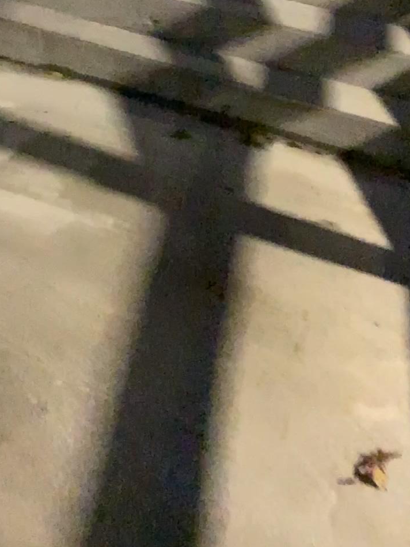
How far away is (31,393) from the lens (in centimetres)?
206

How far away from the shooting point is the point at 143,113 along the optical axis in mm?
3346

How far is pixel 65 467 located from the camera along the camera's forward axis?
1903mm

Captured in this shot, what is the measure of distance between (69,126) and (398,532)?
1848mm

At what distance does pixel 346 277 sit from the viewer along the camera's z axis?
8.68 feet

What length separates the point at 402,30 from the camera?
345 centimetres

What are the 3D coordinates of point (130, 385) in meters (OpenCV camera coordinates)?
(-0.17, 0.26, 2.15)

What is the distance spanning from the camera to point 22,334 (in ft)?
7.29

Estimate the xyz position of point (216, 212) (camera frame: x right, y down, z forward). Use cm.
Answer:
(4, -19, 284)

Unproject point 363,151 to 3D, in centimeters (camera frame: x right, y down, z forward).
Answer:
(56, -43, 322)

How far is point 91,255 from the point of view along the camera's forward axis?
255cm

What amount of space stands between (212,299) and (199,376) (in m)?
0.32

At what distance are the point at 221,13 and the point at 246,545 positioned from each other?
2.32 metres

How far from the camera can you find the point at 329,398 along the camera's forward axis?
2208 mm

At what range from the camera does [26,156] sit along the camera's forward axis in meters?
2.95
